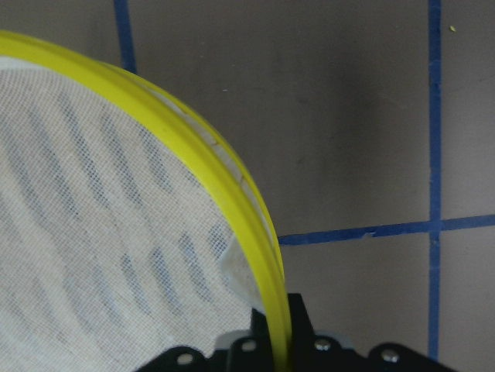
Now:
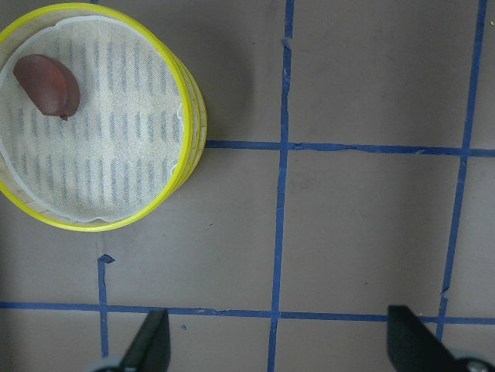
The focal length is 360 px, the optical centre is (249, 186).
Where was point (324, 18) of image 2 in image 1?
[186, 50]
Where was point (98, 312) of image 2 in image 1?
out of view
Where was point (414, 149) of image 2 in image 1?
[358, 232]
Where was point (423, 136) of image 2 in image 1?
[369, 210]
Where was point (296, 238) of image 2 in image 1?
out of view
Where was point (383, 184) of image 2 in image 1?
[320, 287]
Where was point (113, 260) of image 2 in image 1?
out of view
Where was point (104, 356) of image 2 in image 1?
out of view
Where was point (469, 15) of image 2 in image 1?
[417, 19]
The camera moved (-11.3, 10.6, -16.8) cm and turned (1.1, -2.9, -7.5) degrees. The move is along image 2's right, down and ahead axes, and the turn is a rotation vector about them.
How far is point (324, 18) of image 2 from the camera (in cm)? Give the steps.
Match in image 1: (186, 50)
Lens distortion: small
Without the rotation = (186, 50) rotated by (-1.1, 2.9, 7.5) degrees = (222, 53)
Shift in x = 222 - 324 = -102 px
Pixels from centre = 222 - 249 = -27 px
Depth = (focal length * move right - pixels from centre * move ahead) / shift = (360 * (-11.3) - (-27) * (-16.8)) / (-102) = (-4068 - 453.6) / (-102) = -4521.6 / (-102) = 44.3 cm
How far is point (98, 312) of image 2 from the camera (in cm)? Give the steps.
Match in image 1: out of view, so can't triangulate
Estimated depth ~ 51.7 cm
